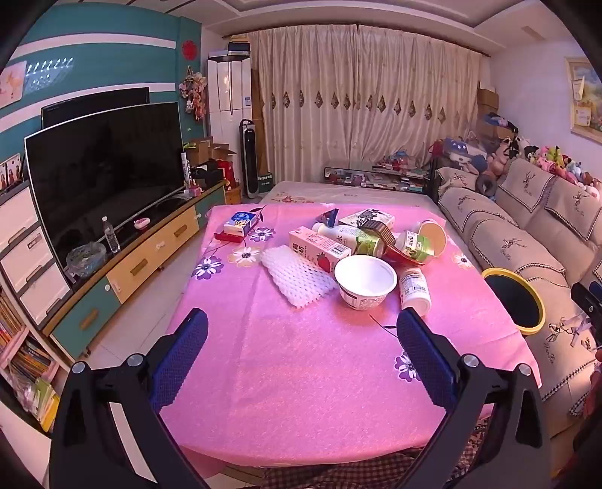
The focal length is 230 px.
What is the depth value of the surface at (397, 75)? 204 cm
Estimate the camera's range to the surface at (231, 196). 238 cm
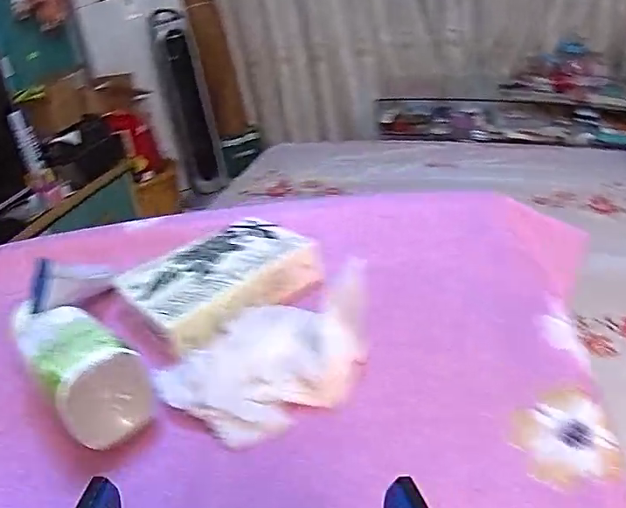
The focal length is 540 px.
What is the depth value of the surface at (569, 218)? 156 cm
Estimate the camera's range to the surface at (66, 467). 25 cm
